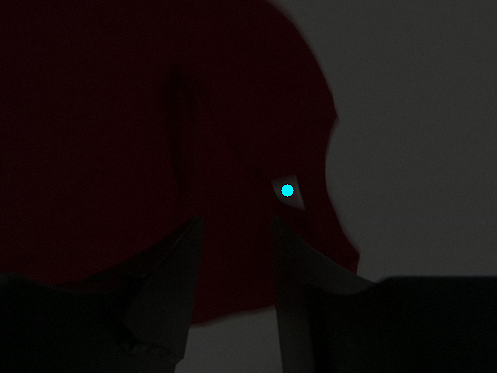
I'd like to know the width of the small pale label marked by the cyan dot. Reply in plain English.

Close to 0.8 inches.

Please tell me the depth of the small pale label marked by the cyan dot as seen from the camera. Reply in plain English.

The small pale label marked by the cyan dot sits about 11.2 inches away.

